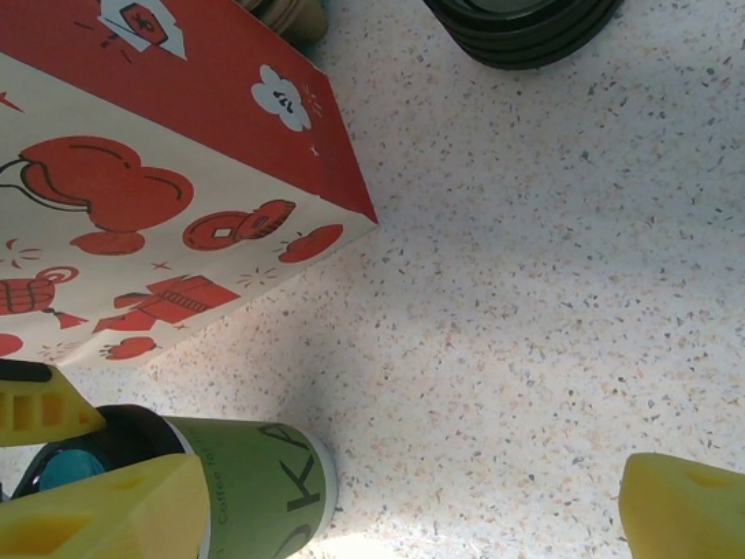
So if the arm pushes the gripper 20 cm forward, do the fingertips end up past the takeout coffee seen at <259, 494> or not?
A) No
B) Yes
B
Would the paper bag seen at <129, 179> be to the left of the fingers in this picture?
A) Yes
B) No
A
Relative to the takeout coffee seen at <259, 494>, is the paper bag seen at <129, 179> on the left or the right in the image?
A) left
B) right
A
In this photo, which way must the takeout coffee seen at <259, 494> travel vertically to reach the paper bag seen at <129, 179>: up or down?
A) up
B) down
A
